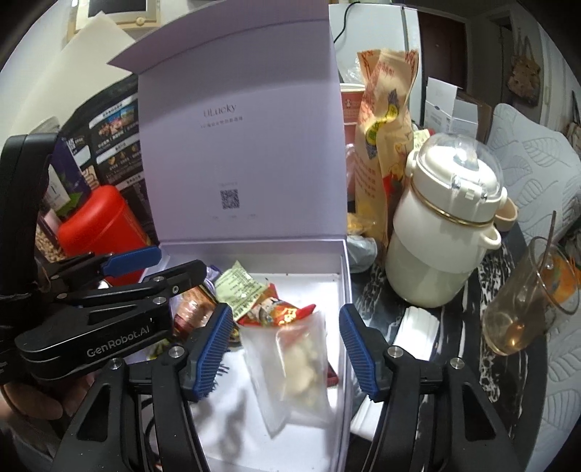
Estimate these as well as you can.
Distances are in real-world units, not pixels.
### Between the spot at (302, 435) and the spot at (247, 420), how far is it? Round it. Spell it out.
five centimetres

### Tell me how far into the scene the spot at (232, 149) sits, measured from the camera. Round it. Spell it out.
nineteen centimetres

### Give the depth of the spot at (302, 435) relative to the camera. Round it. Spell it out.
fourteen centimetres

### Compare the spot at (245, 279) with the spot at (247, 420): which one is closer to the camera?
the spot at (247, 420)

